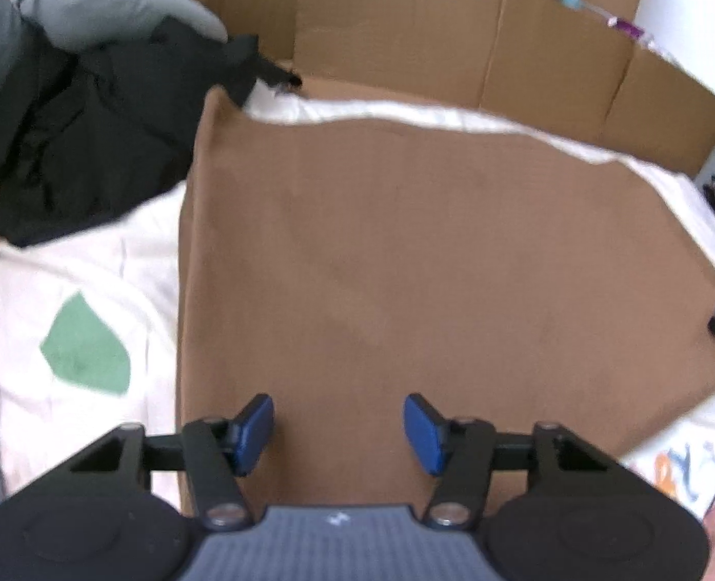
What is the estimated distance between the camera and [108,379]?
0.515 feet

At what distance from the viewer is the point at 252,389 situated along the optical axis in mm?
162

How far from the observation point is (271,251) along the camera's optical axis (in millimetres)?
219

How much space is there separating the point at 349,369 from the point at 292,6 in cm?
52.7

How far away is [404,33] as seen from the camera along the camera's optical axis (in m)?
0.445

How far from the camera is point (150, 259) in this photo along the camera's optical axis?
20.9 centimetres

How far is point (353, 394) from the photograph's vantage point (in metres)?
0.170

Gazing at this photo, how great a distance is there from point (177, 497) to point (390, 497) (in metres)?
0.093

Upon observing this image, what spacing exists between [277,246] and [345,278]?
44 mm

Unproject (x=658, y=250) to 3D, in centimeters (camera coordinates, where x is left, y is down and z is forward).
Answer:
(-30.2, -4.5, 29.4)

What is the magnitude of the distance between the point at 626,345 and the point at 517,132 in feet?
0.889

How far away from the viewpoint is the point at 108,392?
15.3 centimetres

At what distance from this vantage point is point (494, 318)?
216 mm

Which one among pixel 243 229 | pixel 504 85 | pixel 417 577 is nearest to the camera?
pixel 417 577

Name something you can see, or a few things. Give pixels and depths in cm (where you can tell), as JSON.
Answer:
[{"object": "grey garment", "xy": [111, 17]}, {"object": "cardboard wall", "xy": [546, 53], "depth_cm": 41.4}, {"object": "white bedding", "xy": [100, 268], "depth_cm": 19.6}, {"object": "brown cloth", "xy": [418, 268], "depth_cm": 23.2}]

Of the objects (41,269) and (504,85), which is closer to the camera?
(41,269)

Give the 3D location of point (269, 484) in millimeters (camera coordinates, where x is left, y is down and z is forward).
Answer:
(37, 81, 143)

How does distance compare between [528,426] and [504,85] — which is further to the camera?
[504,85]
